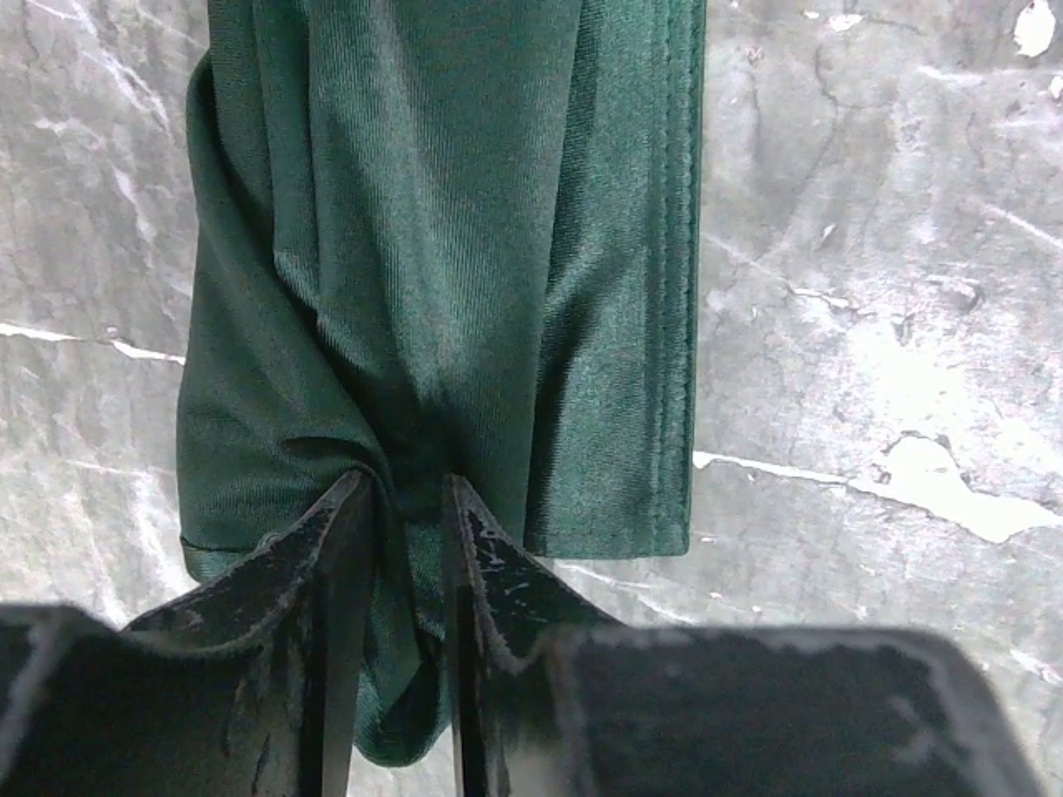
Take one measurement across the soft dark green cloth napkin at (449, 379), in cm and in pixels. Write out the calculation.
Physical span ≈ 11.3 cm
Opposite edges: (184, 371), (691, 387)
Apparent span = √((691 − 184)² + (387 − 371)²) = 507 px
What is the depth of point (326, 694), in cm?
9.5
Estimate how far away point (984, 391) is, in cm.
13.4
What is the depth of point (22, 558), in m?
0.217
